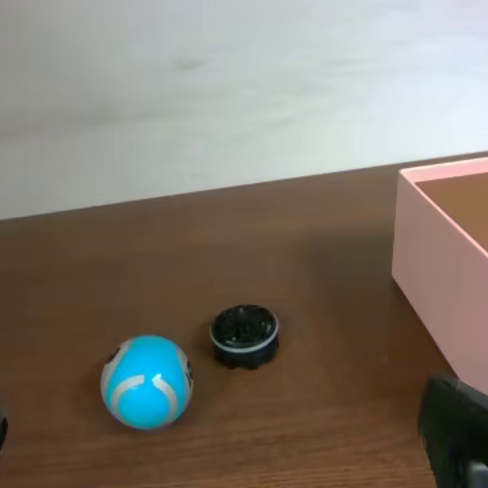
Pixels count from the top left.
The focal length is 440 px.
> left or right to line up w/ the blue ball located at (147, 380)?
Left.
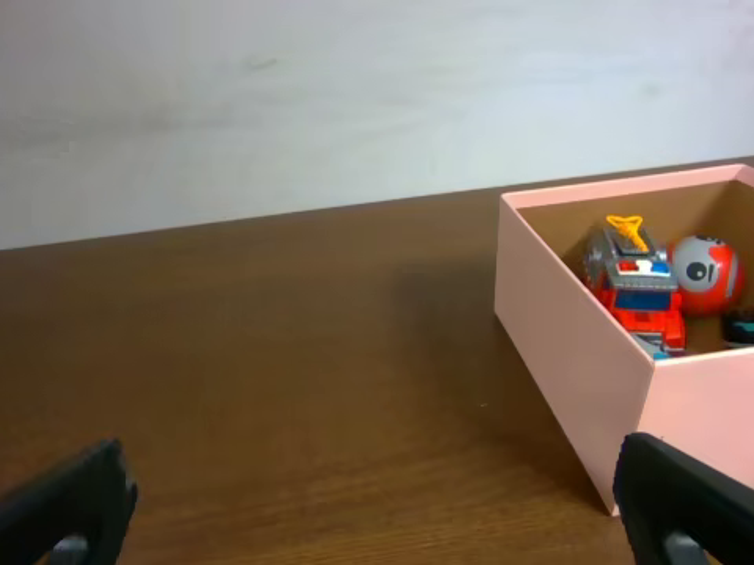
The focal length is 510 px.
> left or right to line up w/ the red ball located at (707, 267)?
Right.
